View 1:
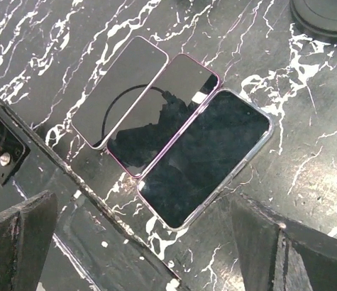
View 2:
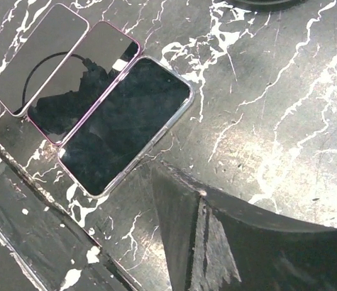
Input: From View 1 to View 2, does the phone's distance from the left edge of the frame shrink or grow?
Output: Shrink
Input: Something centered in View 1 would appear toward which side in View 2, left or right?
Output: Left
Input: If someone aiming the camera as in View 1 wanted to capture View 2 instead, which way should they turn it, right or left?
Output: Right
